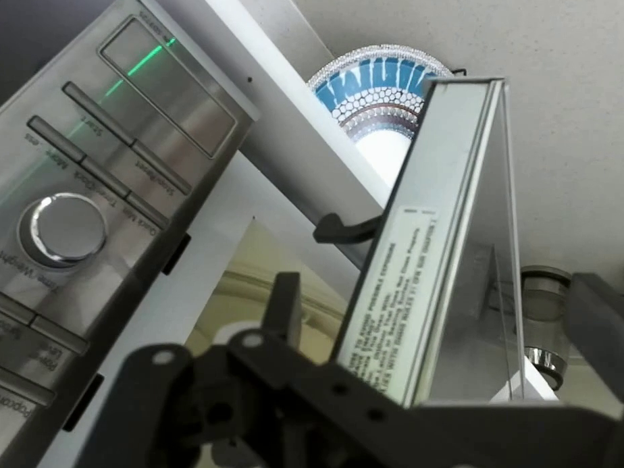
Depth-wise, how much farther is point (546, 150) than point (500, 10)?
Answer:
Approx. 16.6 cm
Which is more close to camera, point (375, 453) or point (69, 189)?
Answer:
Point (375, 453)
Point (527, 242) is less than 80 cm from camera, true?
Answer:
No
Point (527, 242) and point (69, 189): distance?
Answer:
Approx. 105.9 cm
